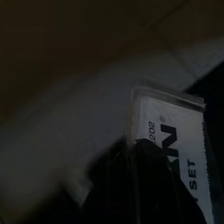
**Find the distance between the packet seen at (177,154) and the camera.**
roughly 13.5 centimeters

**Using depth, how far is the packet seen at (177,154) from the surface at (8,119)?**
roughly 74.4 centimeters

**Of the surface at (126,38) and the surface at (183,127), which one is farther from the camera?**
the surface at (126,38)

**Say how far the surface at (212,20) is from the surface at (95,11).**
roughly 32.3 centimeters

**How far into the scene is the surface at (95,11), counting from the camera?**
roughly 84.4 centimeters

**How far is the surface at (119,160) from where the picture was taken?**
roughly 9.8 centimeters

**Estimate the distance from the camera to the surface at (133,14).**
roughly 83.2 centimeters

